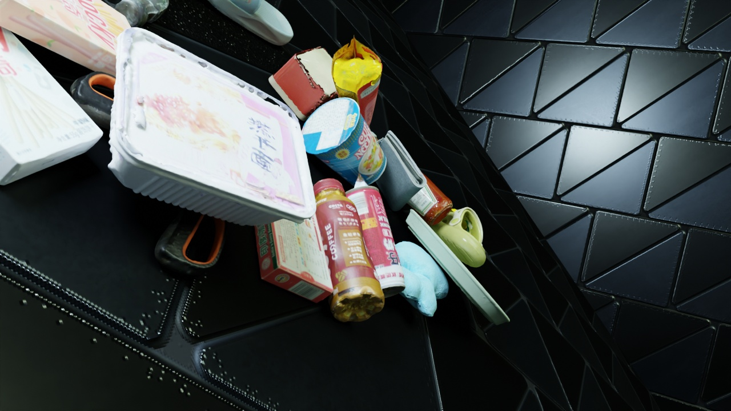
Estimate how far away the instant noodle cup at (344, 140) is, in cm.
76.4
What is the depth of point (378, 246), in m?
0.620
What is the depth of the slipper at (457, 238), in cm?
92.6
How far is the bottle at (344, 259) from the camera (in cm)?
59.0
